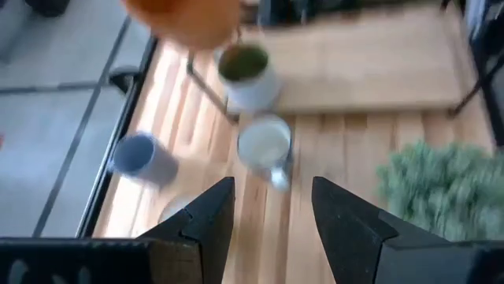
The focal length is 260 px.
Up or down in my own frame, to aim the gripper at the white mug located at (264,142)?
down
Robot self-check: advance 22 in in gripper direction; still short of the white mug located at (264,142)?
nope
